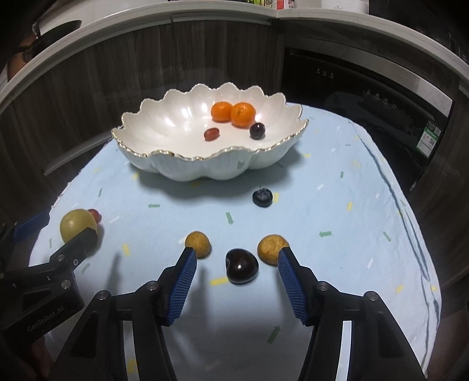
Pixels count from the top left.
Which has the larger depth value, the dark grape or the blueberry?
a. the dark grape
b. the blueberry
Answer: a. the dark grape
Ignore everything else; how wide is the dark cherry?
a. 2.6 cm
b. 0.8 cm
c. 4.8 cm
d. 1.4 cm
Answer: a. 2.6 cm
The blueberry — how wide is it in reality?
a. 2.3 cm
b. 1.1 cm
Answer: a. 2.3 cm
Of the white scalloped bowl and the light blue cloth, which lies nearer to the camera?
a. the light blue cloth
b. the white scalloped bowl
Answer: b. the white scalloped bowl
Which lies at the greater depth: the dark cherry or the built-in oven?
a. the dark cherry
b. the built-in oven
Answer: b. the built-in oven
